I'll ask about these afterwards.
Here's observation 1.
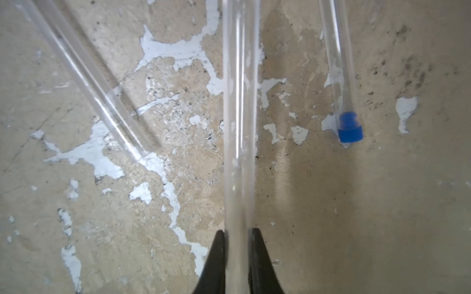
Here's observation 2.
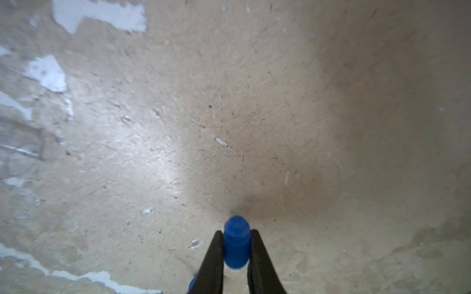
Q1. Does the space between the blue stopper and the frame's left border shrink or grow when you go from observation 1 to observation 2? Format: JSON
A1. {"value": "shrink"}

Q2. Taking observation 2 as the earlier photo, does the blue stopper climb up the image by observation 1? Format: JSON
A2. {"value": "yes"}

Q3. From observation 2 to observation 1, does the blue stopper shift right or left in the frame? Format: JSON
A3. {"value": "right"}

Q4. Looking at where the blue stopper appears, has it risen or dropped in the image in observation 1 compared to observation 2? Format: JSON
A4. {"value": "risen"}

